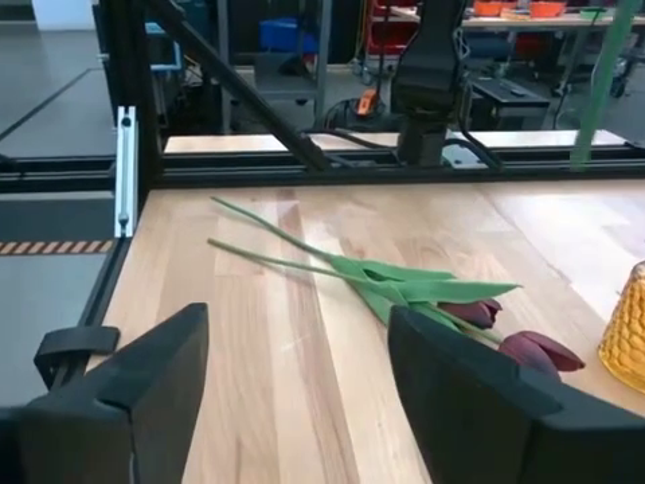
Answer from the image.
If someone wants the gripper to back off from the leaf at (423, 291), which way, right or left, should they move it in the camera's view?
a: right
b: left
b
If the gripper swept sideways toward the yellow vase, which of its sides, right or left, would the gripper reach last, as seen from the camera?
a: right
b: left
a
Would shifting the gripper slightly rightward, as seen by the camera, bring it nearer to the leaf?
a: yes
b: no
a
Suppose the yellow vase were carried across to the other side of the gripper. Would the gripper then be to the right of it, as the camera sees it?
a: no
b: yes
b
